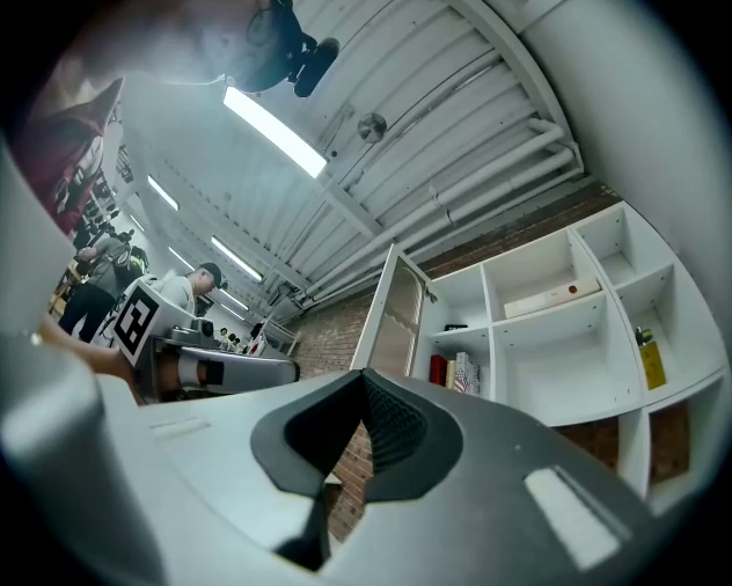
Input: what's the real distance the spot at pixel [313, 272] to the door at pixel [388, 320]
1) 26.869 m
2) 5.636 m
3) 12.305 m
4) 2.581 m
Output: 4)
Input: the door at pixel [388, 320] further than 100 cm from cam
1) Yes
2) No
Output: 2)
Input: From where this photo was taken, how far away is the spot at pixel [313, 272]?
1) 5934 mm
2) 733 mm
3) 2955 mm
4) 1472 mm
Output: 3)
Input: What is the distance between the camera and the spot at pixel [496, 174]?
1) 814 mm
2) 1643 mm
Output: 1)
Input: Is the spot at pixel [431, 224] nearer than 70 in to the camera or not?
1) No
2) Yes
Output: 2)
